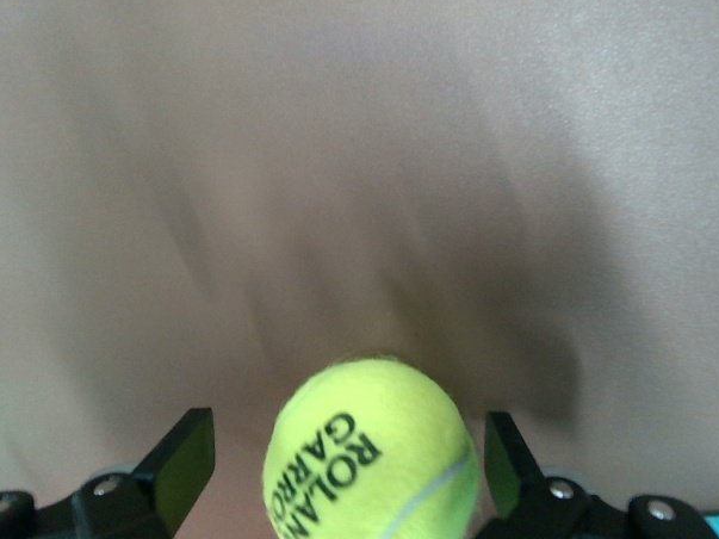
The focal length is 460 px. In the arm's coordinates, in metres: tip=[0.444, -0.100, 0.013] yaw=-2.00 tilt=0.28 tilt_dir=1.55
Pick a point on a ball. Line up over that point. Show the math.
Ball: pixel (372, 450)
Spot straight below the gripper: (354, 422)
Offset right in the image ≈ 0.018 m
Offset up in the image ≈ 0.018 m (measured parallel to the ground, though from here the point appears below the landing spot)
Image right, in the arm's axes = (cos(yaw), sin(yaw)) = (cos(-2.00), sin(-2.00)) = (-0.416, -0.909)
Image up, in the arm's axes = (-sin(yaw), cos(yaw)) = (0.909, -0.416)
Move = offset right × image right + offset up × image up = 0.018 × (-0.416, -0.909) + 0.018 × (0.909, -0.416) = (0.009, -0.024) m
New position = tip + move = (0.444, -0.100) + (0.009, -0.024) = (0.453, -0.124) m
Distance to move = √(0.009² + (-0.024)²) = 0.026 m
Lined up before the move (within 0.02 m)? 0.026 ≥ 0.02, so no
